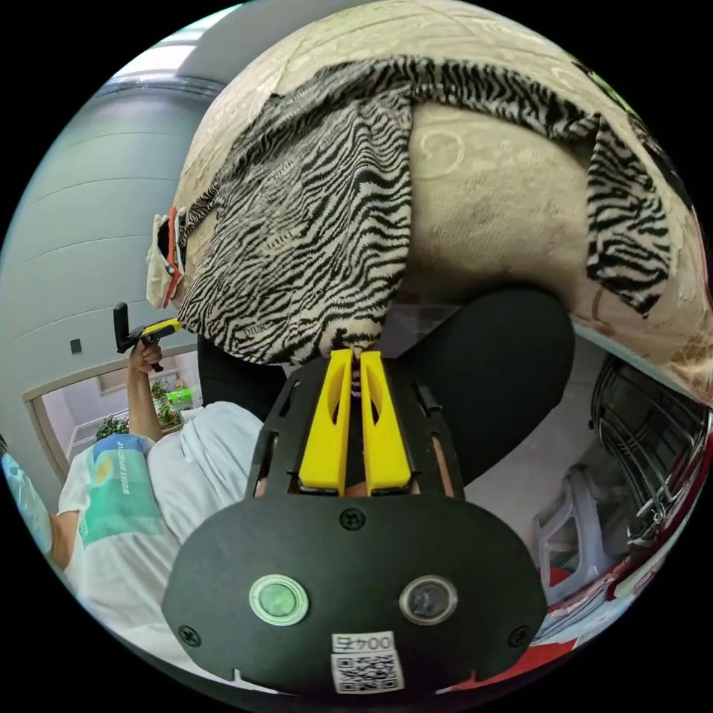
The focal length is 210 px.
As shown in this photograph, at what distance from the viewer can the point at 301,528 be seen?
4.2 centimetres

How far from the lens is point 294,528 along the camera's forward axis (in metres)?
0.04
